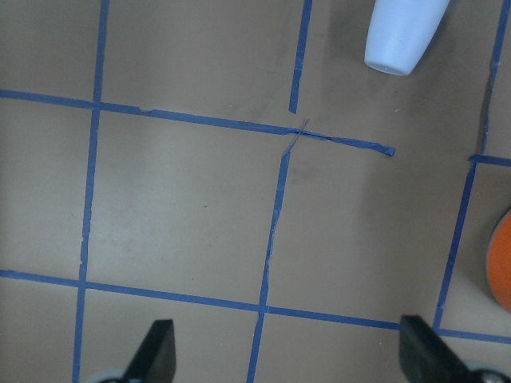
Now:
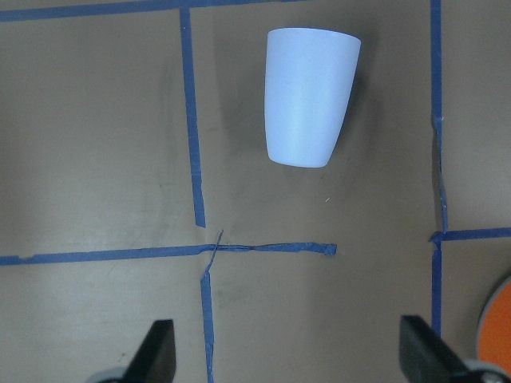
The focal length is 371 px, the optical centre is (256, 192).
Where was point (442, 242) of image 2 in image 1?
[478, 163]
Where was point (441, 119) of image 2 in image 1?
[497, 64]
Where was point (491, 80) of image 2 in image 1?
out of view
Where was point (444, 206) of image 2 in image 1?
[485, 134]
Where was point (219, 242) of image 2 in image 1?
[303, 128]
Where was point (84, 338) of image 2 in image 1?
[177, 187]
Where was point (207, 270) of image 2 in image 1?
[289, 149]
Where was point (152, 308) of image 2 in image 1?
[238, 172]
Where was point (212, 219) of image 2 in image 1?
[302, 108]
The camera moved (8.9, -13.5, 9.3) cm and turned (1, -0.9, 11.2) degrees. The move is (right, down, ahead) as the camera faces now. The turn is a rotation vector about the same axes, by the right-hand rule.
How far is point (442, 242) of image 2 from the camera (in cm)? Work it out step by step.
Same point in image 1: (478, 163)
Lens distortion: small
Corrected for the turn = (478, 163) rotated by (-1, 0.9, -11.2) degrees = (476, 126)
Shift in y = 126 − 242 = -116 px
Pixels from centre = 126 − 192 = -66 px
Depth = (focal length × move down − pixels from centre × move ahead) / shift = (371 × (-13.5) − (-66) × 9.3) / (-116) = (-5008.5 − (-613.8)) / (-116) = -4394.7 / (-116) = 37.9 cm
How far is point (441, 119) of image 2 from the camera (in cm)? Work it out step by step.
Same point in image 1: (497, 64)
Lens distortion: small
Corrected for the turn = (497, 64) rotated by (-1, 0.9, -11.2) degrees = (475, 25)
Shift in y = 25 − 119 = -94 px
Pixels from centre = 25 − 192 = -167 px
Depth = (focal length × move down − pixels from centre × move ahead) / shift = (371 × (-13.5) − (-167) × 9.3) / (-94) = (-5008.5 − (-1553.1)) / (-94) = -3455.4 / (-94) = 36.8 cm
